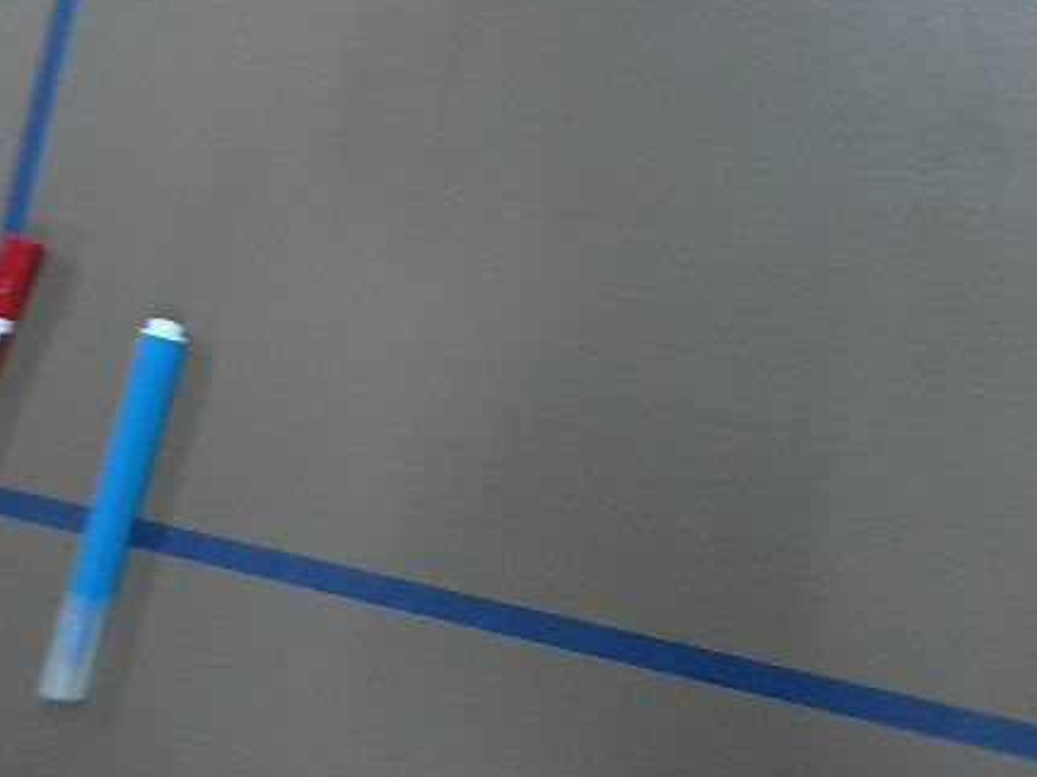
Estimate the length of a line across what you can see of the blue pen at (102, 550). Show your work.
Real span: about 13.5 cm
Endpoints: (60, 700), (168, 322)
Span in the image = sqrt((168 - 60)^2 + (700 - 322)^2) = 393 px
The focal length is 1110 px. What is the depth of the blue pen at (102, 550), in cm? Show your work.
Depth = focal length * real span / span in the image = 1110 * 13.5 / 393 = 38.1 cm
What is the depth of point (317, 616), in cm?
38.0
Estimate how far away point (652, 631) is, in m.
0.357
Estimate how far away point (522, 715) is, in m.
0.360
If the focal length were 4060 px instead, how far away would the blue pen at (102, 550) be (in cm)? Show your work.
Depth = focal length * real span / span in the image = 4060 * 13.5 / 393 = 139.5 cm
